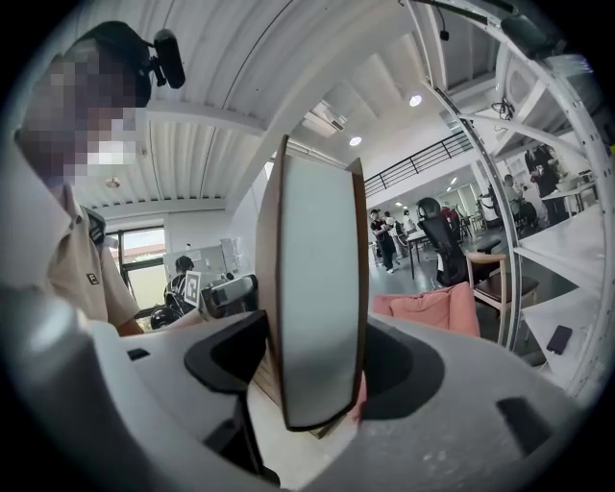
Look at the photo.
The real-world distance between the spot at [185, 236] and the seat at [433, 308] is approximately 10.7 feet.
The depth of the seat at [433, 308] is 2.1 feet.
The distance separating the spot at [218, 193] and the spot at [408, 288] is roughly 12.6 feet.
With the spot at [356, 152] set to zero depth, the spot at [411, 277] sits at -11.6 feet.
